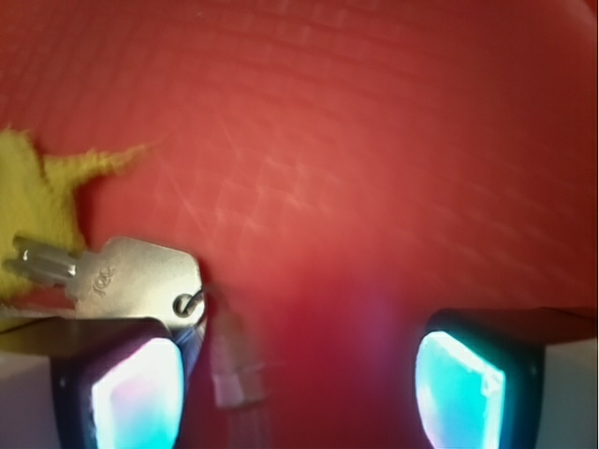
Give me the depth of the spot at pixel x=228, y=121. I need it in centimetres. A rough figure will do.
8 cm
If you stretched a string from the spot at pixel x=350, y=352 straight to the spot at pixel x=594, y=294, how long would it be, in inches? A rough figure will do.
3 in
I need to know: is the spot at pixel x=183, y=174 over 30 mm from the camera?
yes
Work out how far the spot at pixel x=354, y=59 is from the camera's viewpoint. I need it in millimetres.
81 mm
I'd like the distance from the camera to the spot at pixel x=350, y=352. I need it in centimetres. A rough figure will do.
7 cm
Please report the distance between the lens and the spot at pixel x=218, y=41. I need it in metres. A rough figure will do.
0.08 m
